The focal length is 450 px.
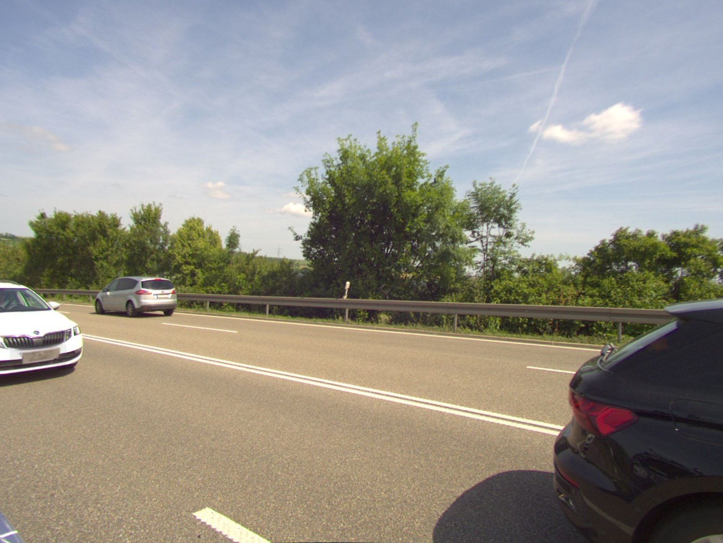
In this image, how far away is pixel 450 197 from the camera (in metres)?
16.8

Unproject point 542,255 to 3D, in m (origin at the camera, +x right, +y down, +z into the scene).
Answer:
(5.85, -0.49, 15.07)

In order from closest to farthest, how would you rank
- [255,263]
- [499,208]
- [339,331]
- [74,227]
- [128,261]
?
1. [339,331]
2. [499,208]
3. [255,263]
4. [128,261]
5. [74,227]

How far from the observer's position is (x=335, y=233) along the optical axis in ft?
62.1

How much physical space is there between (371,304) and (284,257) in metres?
9.04

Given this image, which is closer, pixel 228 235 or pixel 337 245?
pixel 337 245

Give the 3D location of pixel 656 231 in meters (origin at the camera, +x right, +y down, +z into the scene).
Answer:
(8.51, -1.14, 13.69)

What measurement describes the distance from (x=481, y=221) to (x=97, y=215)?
105 feet

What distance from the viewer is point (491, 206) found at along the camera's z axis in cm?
1496

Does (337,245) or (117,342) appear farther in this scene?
(337,245)

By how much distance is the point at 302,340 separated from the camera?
11.2 m

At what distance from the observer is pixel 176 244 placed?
90.3ft

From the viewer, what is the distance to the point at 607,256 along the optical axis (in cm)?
1441

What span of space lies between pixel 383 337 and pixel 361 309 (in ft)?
9.08

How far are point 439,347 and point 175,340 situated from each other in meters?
6.44

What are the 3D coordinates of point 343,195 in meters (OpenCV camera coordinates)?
(-0.78, -3.15, 19.16)

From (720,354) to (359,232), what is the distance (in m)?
15.5

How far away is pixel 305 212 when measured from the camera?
18.4 metres

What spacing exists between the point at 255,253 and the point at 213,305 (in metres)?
3.71

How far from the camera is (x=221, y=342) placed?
1071cm

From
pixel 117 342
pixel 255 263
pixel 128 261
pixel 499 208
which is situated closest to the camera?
pixel 117 342

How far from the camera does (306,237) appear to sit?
66.7 feet

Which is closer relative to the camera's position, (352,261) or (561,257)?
(561,257)
